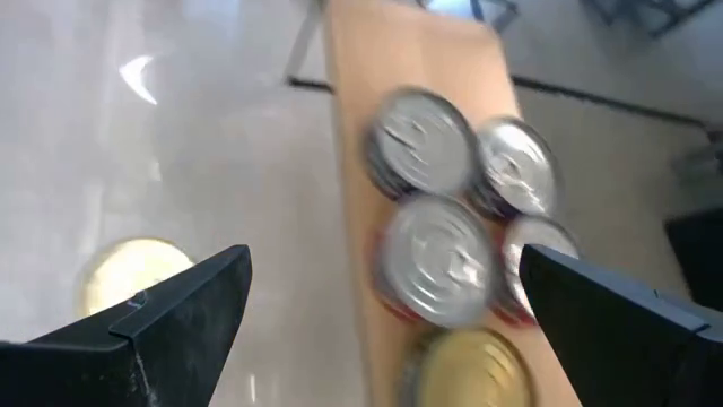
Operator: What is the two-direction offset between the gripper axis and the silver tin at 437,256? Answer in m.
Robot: 0.040 m to the right, then 0.060 m down
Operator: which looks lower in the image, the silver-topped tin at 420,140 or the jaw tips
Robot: the jaw tips
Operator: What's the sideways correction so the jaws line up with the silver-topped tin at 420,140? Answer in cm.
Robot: 3.4 cm to the right
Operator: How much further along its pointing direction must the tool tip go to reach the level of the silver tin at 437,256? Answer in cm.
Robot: 11.6 cm
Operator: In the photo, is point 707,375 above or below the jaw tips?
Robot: below
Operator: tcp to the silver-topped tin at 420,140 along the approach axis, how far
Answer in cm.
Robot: 17.1 cm
